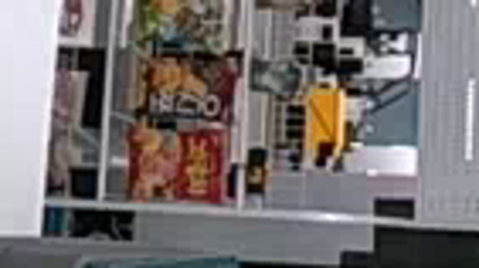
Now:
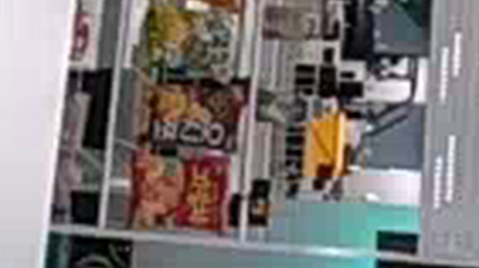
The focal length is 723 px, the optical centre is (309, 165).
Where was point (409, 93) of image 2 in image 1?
[408, 69]
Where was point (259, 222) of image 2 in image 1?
[256, 190]
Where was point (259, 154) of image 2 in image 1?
[255, 124]
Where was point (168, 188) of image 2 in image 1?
[165, 160]
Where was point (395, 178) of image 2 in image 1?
[397, 154]
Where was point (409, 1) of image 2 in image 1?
out of view
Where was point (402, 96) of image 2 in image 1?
[402, 72]
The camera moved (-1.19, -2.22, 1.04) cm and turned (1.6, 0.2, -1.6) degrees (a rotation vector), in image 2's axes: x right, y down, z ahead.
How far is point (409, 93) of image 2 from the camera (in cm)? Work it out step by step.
Match in image 1: (408, 69)
Lens distortion: small
Corrected for the turn = (408, 69) rotated by (-1.6, -0.2, 1.6) degrees = (407, 92)
Disparity in x = 407 - 409 = -2 px, too small to triangulate
Depth: about 500.8 cm
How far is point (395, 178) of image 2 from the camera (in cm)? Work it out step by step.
Match in image 1: (397, 154)
Lens distortion: small
Corrected for the turn = (397, 154) rotated by (-1.6, -0.2, 1.6) degrees = (394, 177)
Disparity in x = 394 - 395 = -1 px, too small to triangulate
Depth: about 497.2 cm
